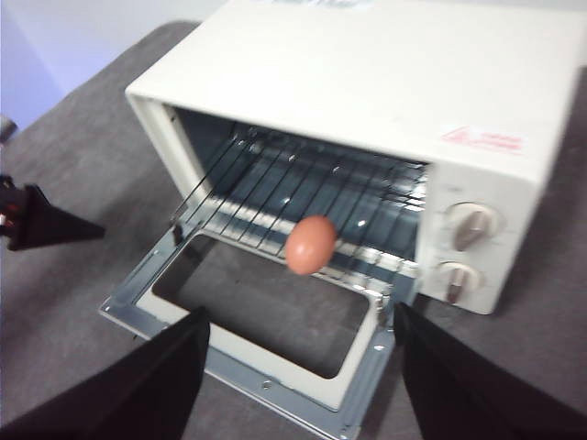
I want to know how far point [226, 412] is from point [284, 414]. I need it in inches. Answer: I'd say 2.4 in.
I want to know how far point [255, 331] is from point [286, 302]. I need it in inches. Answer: I'd say 1.8 in.
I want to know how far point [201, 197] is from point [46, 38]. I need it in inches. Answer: I'd say 41.2 in.
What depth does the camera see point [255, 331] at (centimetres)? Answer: Approximately 43.7 cm.
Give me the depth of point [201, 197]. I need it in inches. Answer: 19.3 in.
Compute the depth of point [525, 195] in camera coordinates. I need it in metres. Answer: It's about 0.259 m away.
